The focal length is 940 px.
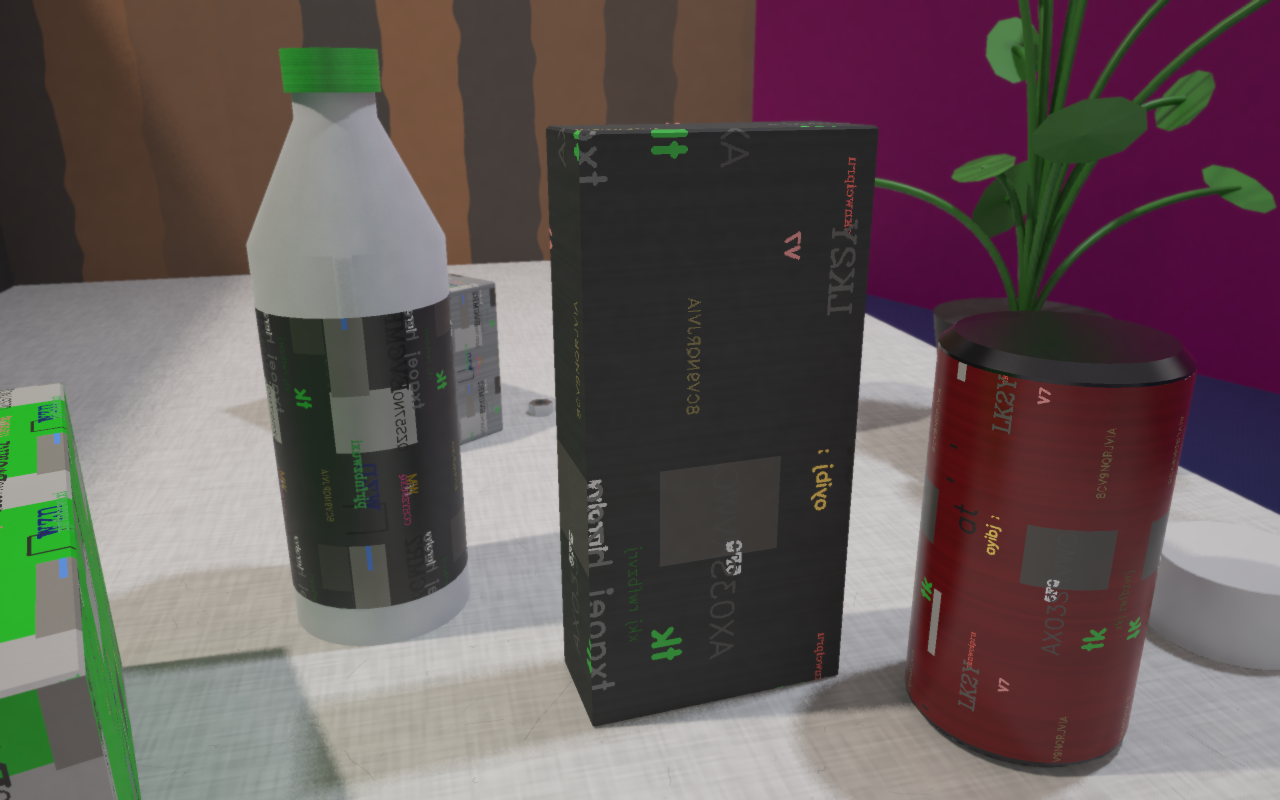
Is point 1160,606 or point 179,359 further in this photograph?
point 179,359

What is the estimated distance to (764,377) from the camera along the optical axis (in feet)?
0.887

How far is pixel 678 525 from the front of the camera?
27.7 centimetres

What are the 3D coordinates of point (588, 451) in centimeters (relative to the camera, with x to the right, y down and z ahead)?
(-1.4, 1.4, 26.0)

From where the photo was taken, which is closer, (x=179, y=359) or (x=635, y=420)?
(x=635, y=420)

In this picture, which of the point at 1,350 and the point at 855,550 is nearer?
the point at 855,550

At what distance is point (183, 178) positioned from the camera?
3.101ft

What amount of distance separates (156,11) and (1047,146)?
2.774ft

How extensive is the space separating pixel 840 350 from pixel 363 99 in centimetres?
16.9

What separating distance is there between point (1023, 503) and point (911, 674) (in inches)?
3.07

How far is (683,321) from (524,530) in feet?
0.626

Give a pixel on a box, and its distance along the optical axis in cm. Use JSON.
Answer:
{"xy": [705, 402], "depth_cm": 26.7}

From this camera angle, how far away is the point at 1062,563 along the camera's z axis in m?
0.247

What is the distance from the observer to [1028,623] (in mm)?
255

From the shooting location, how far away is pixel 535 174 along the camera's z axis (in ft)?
3.369

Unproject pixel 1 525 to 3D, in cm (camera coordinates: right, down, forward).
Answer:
(-13.2, 2.6, 19.4)

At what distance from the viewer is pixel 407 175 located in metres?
0.311

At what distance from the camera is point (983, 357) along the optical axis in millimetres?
247

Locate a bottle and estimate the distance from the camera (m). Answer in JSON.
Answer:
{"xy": [358, 366], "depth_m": 0.301}
